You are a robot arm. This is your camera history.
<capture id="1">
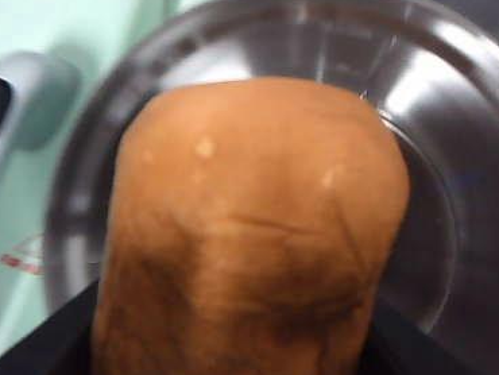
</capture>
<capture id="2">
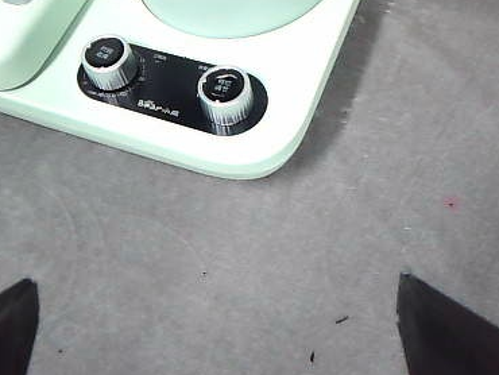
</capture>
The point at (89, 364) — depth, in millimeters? Around 375 mm.
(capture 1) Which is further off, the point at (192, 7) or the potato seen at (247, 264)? The point at (192, 7) is further away.
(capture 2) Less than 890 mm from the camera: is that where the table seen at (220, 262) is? Yes.
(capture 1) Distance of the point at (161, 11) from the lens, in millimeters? Around 263 mm.
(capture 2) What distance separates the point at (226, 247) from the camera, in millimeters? 402 mm or so.
